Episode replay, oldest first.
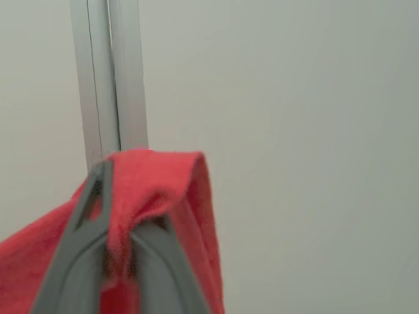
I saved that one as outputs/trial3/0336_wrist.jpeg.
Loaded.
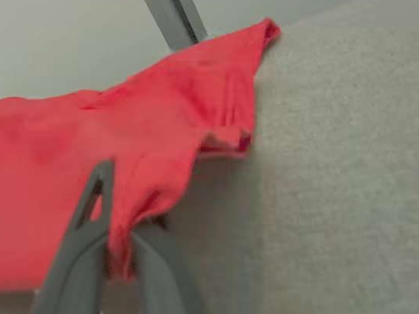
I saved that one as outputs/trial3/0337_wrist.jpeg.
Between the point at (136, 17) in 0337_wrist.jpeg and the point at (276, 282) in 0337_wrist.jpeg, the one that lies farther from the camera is the point at (136, 17) in 0337_wrist.jpeg.
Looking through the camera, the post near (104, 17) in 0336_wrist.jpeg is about 16.5 inches away.
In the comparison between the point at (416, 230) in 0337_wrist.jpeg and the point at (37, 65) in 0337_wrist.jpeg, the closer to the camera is the point at (416, 230) in 0337_wrist.jpeg.
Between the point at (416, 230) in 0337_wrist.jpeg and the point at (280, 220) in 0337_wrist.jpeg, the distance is 1.9 inches.
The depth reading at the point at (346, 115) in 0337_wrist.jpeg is 8.2 inches.
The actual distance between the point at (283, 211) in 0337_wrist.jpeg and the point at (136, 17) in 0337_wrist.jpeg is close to 19.1 inches.
